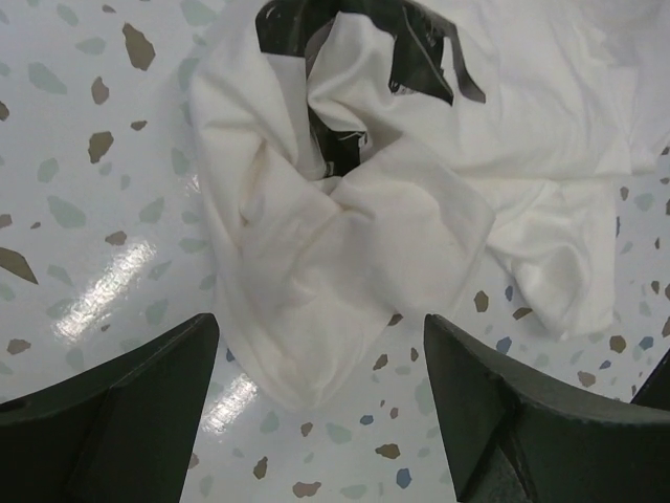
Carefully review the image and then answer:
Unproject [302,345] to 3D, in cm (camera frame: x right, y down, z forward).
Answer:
(-2.6, 5.9, 26.6)

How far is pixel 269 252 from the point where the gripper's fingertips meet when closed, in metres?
0.087

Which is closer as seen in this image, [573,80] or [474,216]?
[474,216]

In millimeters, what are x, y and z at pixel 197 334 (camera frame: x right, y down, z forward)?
(-45, 25, 125)

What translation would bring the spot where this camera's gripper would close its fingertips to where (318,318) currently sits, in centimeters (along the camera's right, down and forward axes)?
(-0.7, 1.7, 11.9)

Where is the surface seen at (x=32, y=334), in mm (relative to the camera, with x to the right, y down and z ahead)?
(-172, 44, 225)

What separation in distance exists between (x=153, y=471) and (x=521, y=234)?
0.278m

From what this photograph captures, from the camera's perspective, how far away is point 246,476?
265 millimetres

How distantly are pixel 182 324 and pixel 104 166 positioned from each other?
0.483 feet

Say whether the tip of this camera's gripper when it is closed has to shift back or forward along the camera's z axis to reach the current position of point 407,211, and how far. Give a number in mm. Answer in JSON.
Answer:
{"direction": "forward", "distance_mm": 67}

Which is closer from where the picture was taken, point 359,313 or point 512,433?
point 512,433

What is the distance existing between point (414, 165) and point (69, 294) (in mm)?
204

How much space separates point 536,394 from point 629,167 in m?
0.299

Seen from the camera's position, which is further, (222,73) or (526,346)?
(526,346)

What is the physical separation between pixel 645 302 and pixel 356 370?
0.259 meters

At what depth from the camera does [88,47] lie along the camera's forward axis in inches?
8.62

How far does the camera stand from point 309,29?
0.186 meters

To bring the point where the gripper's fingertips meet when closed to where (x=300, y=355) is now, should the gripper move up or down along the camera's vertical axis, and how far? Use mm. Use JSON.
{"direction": "down", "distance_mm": 41}

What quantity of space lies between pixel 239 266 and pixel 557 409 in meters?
0.195

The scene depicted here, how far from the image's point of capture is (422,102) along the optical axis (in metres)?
0.210

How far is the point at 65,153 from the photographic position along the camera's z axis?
0.221 meters

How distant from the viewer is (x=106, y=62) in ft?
0.727

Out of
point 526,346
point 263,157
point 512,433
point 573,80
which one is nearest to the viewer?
point 512,433

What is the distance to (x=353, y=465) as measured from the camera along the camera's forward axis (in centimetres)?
28.5

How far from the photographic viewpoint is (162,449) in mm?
101

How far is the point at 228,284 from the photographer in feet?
0.800

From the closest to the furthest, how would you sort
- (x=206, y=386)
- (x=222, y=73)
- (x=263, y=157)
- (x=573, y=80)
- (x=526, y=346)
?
(x=206, y=386) → (x=222, y=73) → (x=263, y=157) → (x=573, y=80) → (x=526, y=346)
